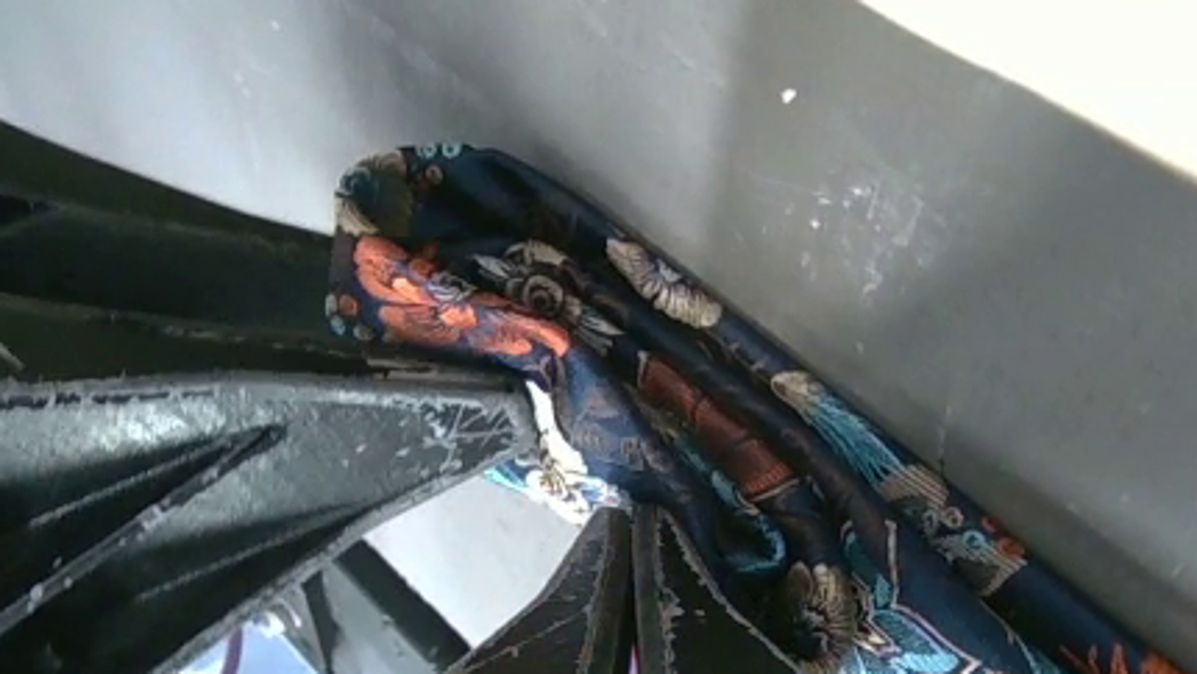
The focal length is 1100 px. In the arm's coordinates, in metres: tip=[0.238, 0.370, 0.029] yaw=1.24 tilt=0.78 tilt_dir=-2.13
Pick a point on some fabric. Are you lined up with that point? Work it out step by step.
Fabric: pixel (881, 580)
Where the gripper would land if lowered straight down: (723, 458)
Offset right in the image ≈ 0.033 m
Offset up in the image ≈ 0.012 m, after correcting for the viewing angle (in raw pixels, the point is below the landing spot)
Image right, in the arm's axes = (cos(yaw), sin(yaw)) = (cos(1.24), sin(1.24)) = (0.325, 0.946)
Image up, in the arm's axes = (-sin(yaw), cos(yaw)) = (-0.946, 0.325)
Move = offset right × image right + offset up × image up = 0.033 × (0.325, 0.946) + 0.012 × (-0.946, 0.325) = (-0.001, 0.035) m
Target = tip + move = (0.238, 0.370) + (-0.001, 0.035) = (0.237, 0.405) m
Length of the move = √((-0.001)² + 0.035²) = 0.035 m
Lined up (within 0.02 m)? 0.035 ≥ 0.02, so no
